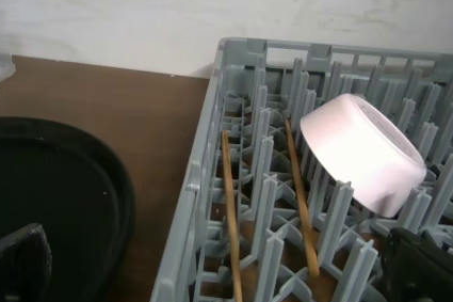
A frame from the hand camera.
**how much do we translate the arm in the plane perpendicular to the gripper's axis to target the stick seen at (312,261)
In millimeters, please. Number only. Positive means right and down.**
(81, 150)

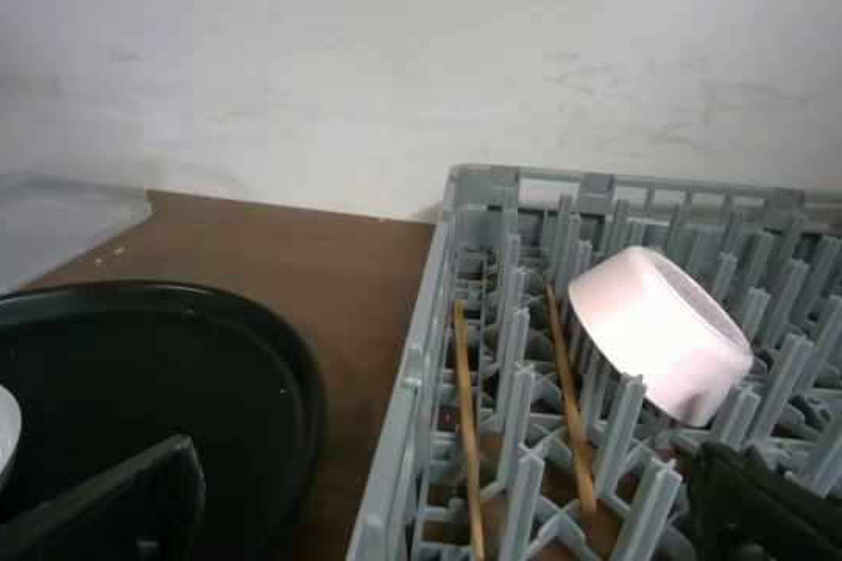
**how much do we translate the arm in the plane perpendicular to the gripper's axis to target the stick seen at (587,493)
In millimeters, please. Number only. Positive means right and down.**
(81, 150)

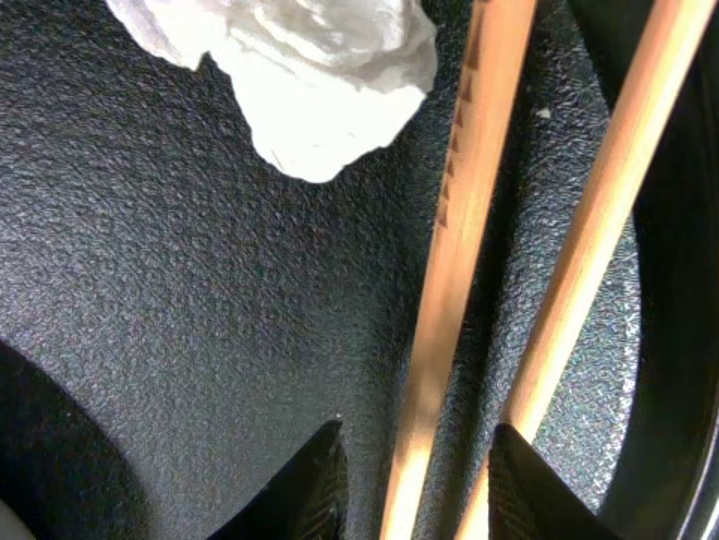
**how much do we translate the arm in the plane perpendicular to the gripper's axis to target the white tissue
In millimeters, please. Number only. Positive means right and down.**
(-14, -69)

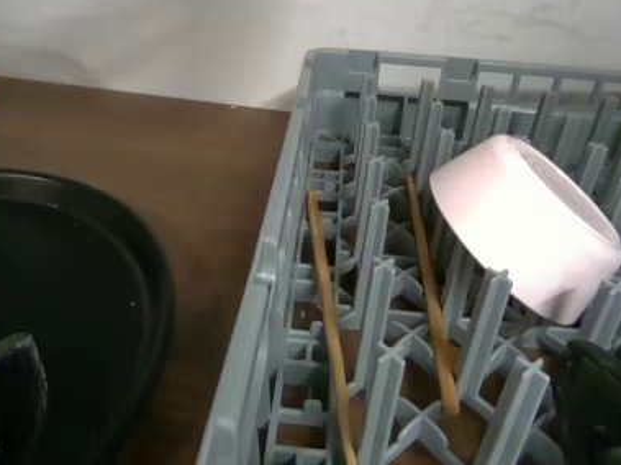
**how much do we translate the arm in the plane perpendicular to the gripper's axis to target the stick seen at (341,406)
In millimeters, please. Number only. Count right and down as positive.**
(23, 140)

